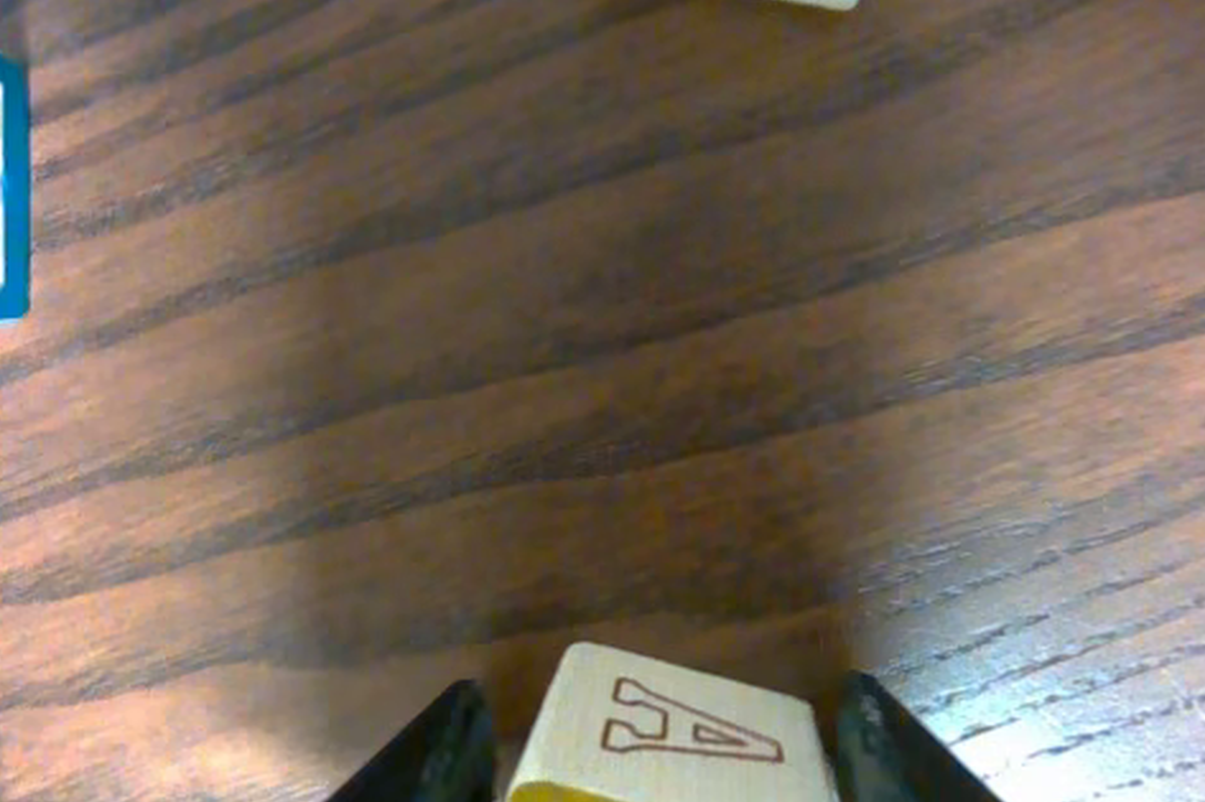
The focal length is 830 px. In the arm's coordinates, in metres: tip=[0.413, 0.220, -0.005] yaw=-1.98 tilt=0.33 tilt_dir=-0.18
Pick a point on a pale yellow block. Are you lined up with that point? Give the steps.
Pale yellow block: at (673, 785)
Where the gripper would land: (645, 750)
Offset right in the picture: about 0.004 m
Offset up in the picture: about 0.006 m, ignoring height (the point only appears below the landing spot because of the viewpoint)
Picture right, in the arm's axes = (cos(yaw), sin(yaw)) = (cos(-1.98), sin(-1.98)) = (-0.398, -0.917)
Picture up, in the arm's axes = (-sin(yaw), cos(yaw)) = (0.917, -0.398)
Move = offset right * picture right + offset up * picture up = 0.004 * (-0.398, -0.917) + 0.006 * (0.917, -0.398) = (0.004, -0.006) m
Goal = tip + move = (0.413, 0.220) + (0.004, -0.006) = (0.417, 0.214) m
Length of the move = sqrt(0.004^2 + (-0.006)^2) = 0.007 m
Lined up (within 0.02 m)? 0.007 < 0.02, so yes
